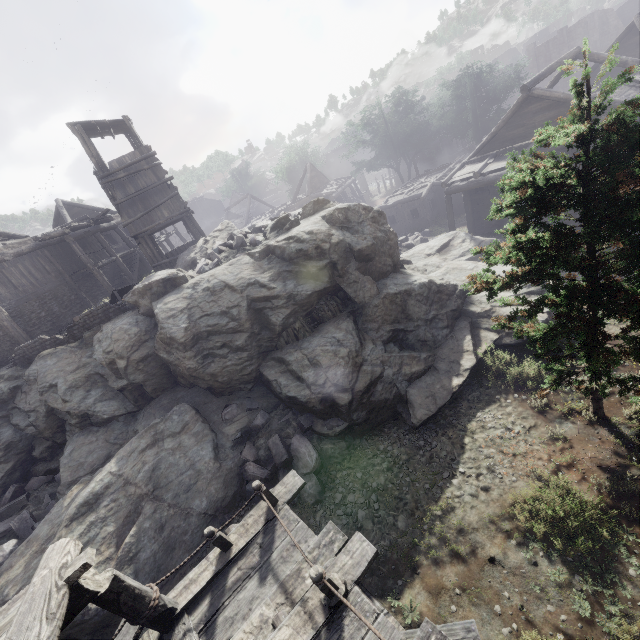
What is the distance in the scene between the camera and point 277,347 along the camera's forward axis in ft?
40.0

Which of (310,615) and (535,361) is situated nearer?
(310,615)

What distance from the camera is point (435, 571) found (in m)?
6.91

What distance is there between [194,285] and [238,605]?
395 inches

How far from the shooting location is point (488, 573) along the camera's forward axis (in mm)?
6559

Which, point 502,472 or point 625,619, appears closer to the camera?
point 625,619

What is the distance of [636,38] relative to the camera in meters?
21.7

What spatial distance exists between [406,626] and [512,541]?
2791 millimetres

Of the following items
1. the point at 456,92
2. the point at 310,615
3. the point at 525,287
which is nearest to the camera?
the point at 310,615

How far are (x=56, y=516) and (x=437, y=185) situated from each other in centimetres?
3162

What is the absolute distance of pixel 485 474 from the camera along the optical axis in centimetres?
830

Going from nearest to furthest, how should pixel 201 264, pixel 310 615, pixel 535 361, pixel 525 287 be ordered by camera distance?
pixel 310 615, pixel 535 361, pixel 525 287, pixel 201 264

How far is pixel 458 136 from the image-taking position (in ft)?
121

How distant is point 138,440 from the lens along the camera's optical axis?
33.9ft

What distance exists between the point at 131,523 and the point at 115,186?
17.3 metres

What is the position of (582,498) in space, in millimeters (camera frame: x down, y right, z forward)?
(3665, 5390, 6570)

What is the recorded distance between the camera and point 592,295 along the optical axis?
5664 mm

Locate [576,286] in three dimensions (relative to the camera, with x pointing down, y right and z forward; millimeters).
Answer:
(-710, 5432, 6777)

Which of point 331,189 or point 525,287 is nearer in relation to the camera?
point 525,287

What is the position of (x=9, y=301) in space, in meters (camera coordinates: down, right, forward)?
(-1.03, -17.33, 17.86)

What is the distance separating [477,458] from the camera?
8.74 meters

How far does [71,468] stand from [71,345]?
19.2 ft

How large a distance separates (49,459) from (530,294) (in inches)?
851
